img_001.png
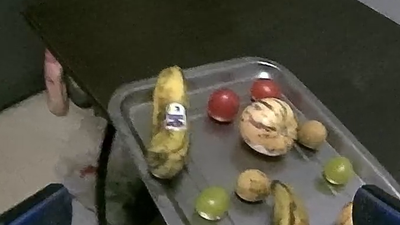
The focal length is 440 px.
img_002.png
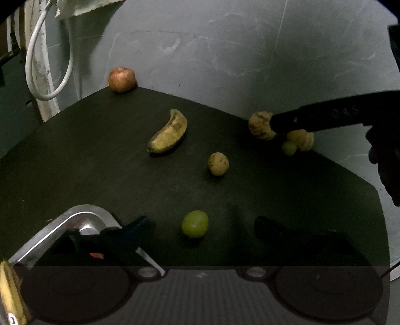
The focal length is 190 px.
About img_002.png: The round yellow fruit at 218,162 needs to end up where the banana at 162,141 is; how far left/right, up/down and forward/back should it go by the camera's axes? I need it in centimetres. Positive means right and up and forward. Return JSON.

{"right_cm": -7.0, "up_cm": 2.8, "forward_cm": 1.0}

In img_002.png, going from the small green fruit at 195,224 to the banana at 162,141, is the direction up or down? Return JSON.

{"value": "up"}

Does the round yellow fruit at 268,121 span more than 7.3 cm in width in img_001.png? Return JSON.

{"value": false}

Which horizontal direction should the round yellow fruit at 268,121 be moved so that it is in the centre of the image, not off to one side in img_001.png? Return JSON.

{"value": "left"}

